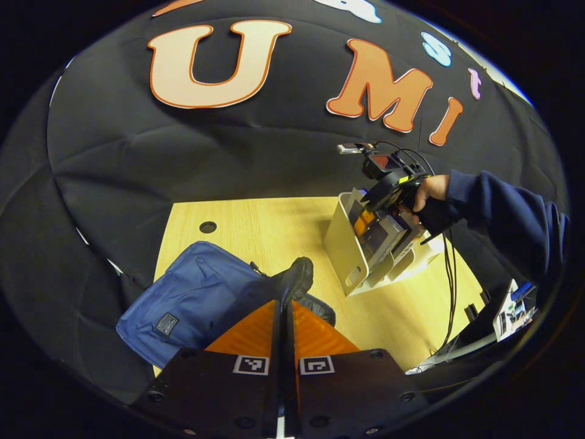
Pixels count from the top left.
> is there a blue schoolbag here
yes
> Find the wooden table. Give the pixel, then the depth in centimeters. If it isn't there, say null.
(253, 225), 62.2 cm
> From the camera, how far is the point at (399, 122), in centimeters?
51.5 cm
